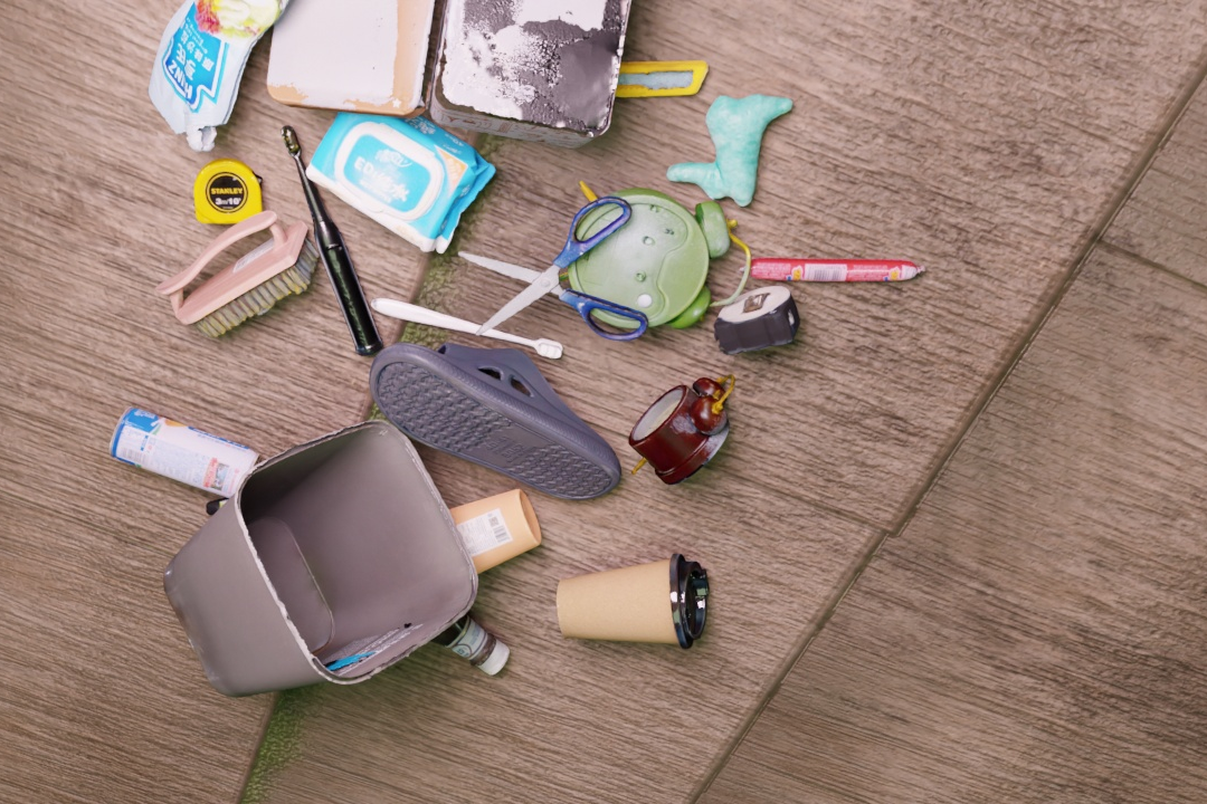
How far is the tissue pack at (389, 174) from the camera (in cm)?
84.9
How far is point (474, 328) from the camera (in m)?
0.927
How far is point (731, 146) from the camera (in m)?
0.822
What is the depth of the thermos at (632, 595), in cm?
102.3
